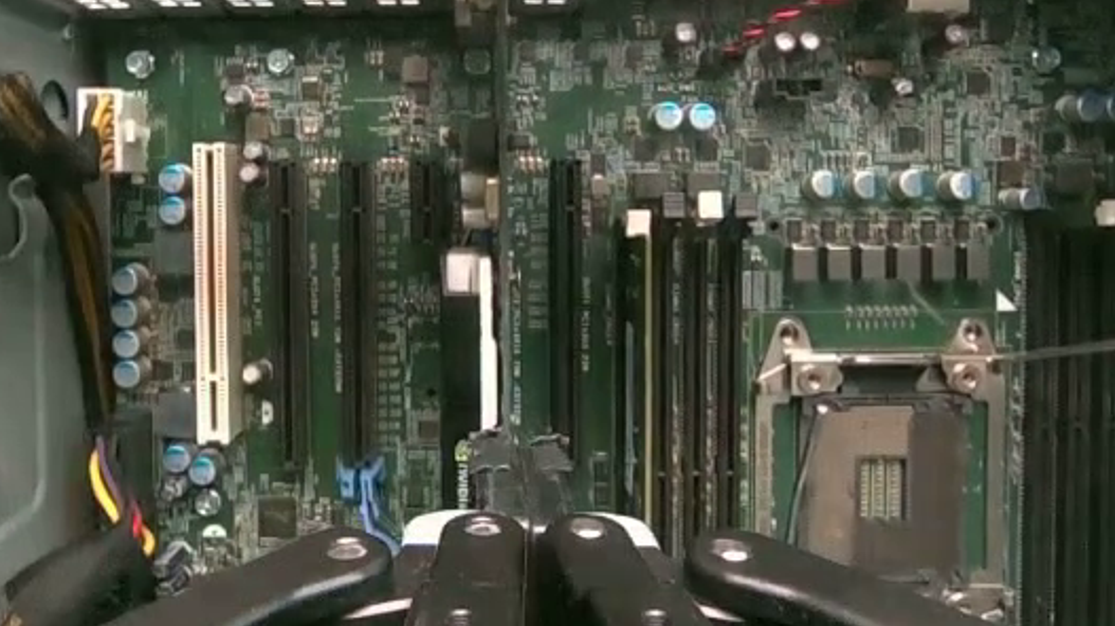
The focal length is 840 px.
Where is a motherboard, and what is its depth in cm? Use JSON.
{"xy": [648, 242], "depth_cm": 22.0}
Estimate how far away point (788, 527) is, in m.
0.25
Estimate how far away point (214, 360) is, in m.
0.24
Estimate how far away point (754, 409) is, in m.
0.25
